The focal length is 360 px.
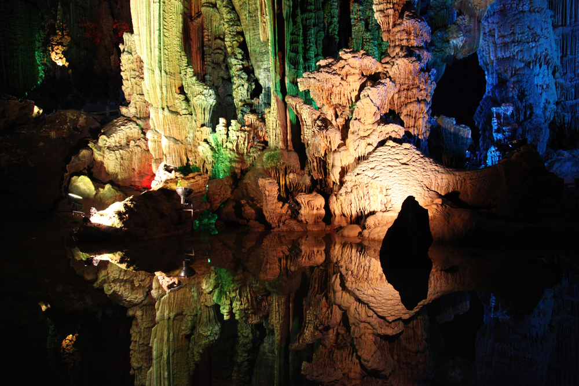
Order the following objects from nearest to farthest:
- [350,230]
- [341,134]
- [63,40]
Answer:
[350,230] < [341,134] < [63,40]

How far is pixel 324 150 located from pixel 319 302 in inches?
208

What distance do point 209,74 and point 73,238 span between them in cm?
672

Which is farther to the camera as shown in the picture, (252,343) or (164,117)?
(164,117)

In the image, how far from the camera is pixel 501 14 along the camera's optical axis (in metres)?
11.0

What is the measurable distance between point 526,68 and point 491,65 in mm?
1033

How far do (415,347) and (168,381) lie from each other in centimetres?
140

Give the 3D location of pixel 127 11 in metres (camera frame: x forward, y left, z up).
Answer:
(16.39, 7.41, 8.29)

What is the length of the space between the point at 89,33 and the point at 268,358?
18.4 m

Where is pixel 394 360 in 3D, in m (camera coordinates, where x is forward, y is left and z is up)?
(2.00, -0.58, -0.93)

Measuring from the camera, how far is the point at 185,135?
10.5m

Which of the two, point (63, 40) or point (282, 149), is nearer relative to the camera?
point (282, 149)

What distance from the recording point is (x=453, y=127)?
905 centimetres

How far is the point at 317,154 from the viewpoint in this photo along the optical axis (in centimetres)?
816

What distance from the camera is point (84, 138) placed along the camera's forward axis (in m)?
11.4

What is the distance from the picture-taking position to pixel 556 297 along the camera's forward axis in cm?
293

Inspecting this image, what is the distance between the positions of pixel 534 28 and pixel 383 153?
26.2ft

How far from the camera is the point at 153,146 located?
410 inches

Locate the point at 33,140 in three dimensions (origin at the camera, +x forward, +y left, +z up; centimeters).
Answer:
(1055, 750, 153)

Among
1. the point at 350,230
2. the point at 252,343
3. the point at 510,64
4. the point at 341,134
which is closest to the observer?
the point at 252,343

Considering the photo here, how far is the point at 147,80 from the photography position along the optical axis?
33.6 ft

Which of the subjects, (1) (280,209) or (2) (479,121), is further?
(2) (479,121)

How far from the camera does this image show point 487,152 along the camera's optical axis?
442 inches
